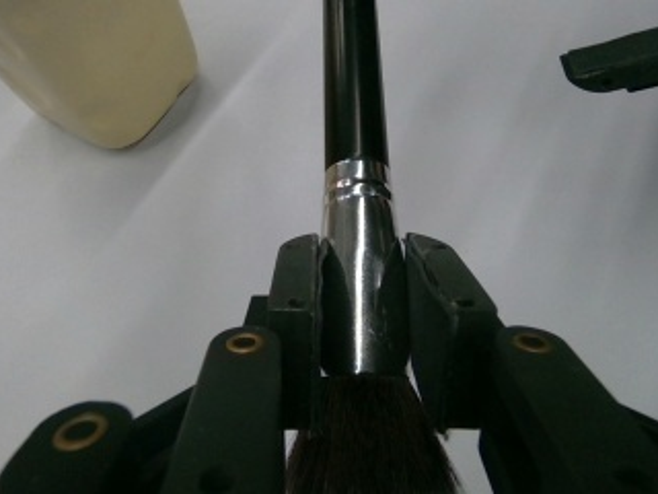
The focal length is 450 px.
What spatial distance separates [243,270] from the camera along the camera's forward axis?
0.723 feet

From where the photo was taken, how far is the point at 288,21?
0.28m

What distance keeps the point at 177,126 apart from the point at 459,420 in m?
0.23

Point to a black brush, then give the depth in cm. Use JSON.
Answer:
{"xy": [354, 93], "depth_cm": 9.8}

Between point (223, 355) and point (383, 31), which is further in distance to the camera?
point (383, 31)

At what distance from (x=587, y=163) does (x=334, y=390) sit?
217 millimetres

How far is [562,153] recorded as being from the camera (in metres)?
0.24

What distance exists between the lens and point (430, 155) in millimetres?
242

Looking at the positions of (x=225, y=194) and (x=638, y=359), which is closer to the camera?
(x=638, y=359)

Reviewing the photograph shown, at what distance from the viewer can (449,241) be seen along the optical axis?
222 mm

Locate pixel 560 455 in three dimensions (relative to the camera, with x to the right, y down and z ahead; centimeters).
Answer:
(2.5, 2.3, 4.9)

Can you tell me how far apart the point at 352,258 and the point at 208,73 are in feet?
0.75

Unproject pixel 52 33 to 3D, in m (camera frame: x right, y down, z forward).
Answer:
(-0.110, -0.085, 0.174)

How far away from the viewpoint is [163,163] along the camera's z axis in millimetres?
246

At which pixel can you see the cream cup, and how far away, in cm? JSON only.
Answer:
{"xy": [87, 62], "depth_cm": 19.2}

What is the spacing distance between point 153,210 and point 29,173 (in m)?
0.08

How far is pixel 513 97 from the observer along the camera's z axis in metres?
0.26

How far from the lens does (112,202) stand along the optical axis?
0.24 metres

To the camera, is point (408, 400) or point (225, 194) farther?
point (225, 194)
